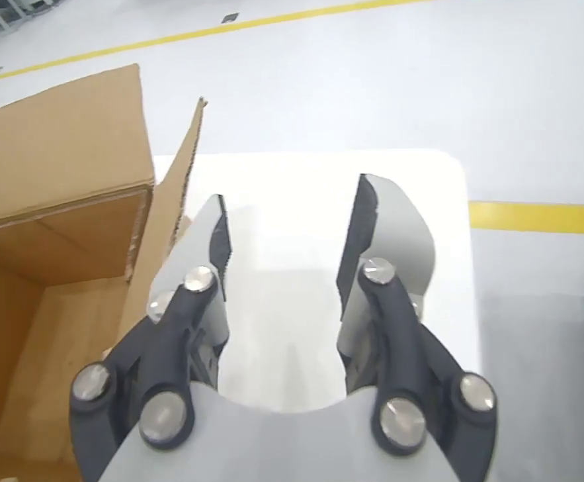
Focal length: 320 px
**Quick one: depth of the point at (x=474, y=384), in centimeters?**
7.2 centimeters

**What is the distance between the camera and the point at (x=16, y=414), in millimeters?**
398 millimeters

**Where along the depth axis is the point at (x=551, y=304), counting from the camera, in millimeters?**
834 millimeters

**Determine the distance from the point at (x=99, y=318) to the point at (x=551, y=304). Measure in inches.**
41.0 inches

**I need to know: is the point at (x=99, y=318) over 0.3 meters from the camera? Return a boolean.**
True

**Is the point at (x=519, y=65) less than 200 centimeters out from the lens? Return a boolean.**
True

